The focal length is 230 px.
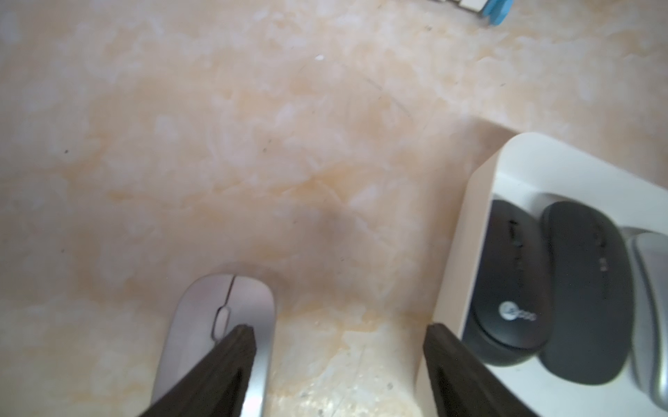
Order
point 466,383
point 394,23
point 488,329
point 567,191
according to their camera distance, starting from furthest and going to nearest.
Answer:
point 394,23 → point 567,191 → point 488,329 → point 466,383

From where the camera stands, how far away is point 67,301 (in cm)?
13.9

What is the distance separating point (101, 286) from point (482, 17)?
0.349m

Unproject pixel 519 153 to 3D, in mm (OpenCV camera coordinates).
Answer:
(125, -34, 160)

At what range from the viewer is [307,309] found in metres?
0.153

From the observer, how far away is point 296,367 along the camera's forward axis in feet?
0.479

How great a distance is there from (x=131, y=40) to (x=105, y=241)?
0.137 meters

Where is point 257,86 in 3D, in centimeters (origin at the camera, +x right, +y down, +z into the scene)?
(-5.9, -8.5, 17.6)

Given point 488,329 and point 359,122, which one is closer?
point 488,329

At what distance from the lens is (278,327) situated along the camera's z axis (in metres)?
0.149

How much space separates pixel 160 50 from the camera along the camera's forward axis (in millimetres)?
172

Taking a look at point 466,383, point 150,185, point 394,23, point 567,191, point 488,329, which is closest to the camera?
point 466,383

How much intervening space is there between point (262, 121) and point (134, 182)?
92 millimetres

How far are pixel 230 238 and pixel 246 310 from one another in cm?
4.6

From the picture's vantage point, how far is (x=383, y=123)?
18.2cm

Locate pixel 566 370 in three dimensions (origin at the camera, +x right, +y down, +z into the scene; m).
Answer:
(0.142, 0.096, 0.145)

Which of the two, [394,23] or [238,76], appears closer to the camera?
[238,76]

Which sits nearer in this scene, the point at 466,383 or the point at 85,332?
the point at 466,383

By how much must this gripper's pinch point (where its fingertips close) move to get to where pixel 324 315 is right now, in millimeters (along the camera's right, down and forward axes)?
(-8, 17, 58)

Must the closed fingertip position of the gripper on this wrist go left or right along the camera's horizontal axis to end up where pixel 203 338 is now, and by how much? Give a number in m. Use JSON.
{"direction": "left", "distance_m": 0.070}

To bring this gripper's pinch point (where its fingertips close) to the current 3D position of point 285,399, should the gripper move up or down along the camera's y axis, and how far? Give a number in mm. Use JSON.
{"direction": "down", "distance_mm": 60}

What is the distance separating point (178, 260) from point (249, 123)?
9.9cm

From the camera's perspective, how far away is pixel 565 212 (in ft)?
0.532

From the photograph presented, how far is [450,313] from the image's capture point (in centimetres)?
13.6

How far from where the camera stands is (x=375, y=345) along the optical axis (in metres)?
0.153

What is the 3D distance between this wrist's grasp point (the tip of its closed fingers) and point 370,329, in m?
0.068
